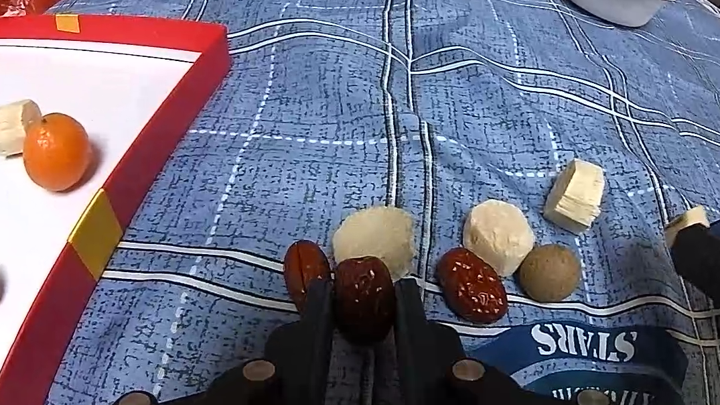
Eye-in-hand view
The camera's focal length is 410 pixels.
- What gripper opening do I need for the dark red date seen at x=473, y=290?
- 2 centimeters
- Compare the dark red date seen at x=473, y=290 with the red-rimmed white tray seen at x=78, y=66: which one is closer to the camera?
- the dark red date
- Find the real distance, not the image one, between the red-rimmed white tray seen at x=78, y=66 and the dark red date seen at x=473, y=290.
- 27 centimeters
